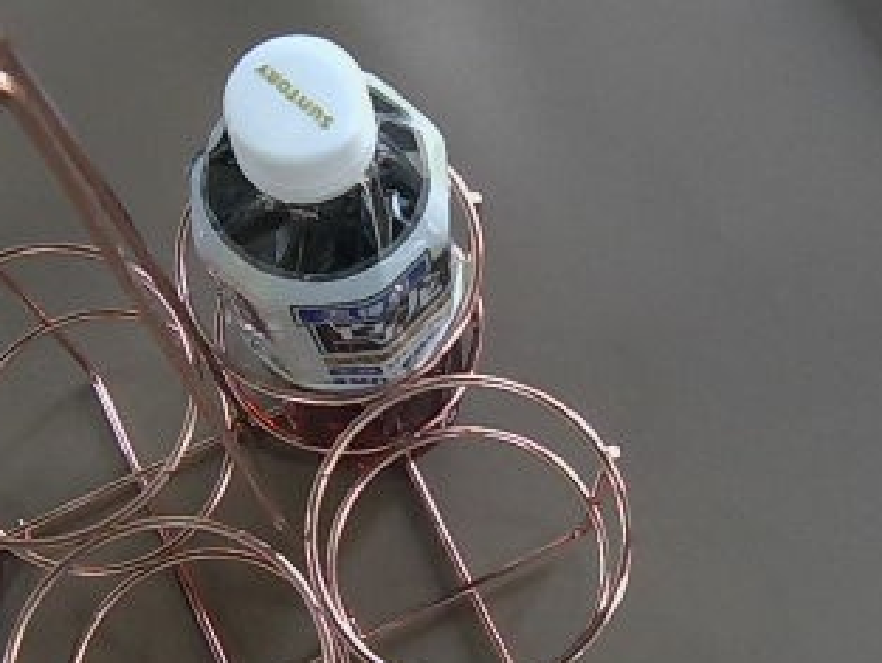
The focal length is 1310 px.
<question>how far is it the cup rack @ (178, 520) to the cap @ (297, 91)
Round it. Answer in a sentence.</question>
<answer>The cap @ (297, 91) lies at a distance from the cup rack @ (178, 520) of about 20cm.</answer>
<question>I'm curious how wide the cap @ (297, 91) is. Round it. Answer in a sentence.</question>
<answer>The cap @ (297, 91) is roughly 3cm across.</answer>
<question>In this picture, how far from the camera is the cup rack? Round it. Answer in a sentence.</question>
<answer>The distance between the lens and the cup rack is 43cm.</answer>
